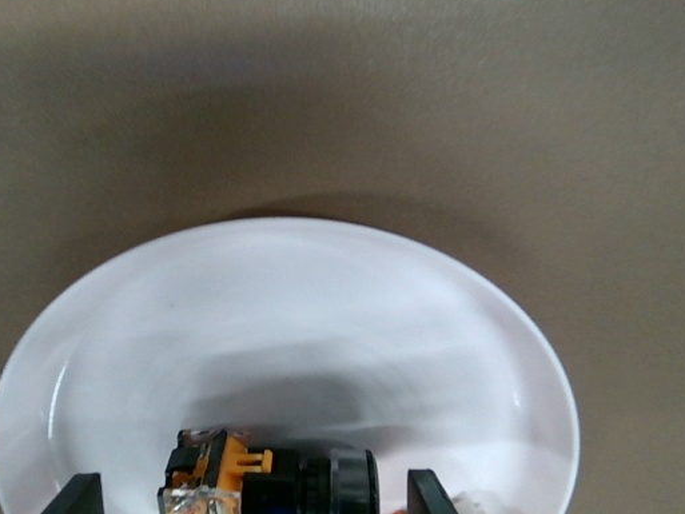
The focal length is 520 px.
How far do you have to raise or lower the gripper, in its own frame, to point straight at the switch at (247, 503)?
Answer: Down 0.005 meters
Could you work out how far sideways the hand needs to shift to line up with the switch at (247, 503)?
Answer: Left 0.002 meters
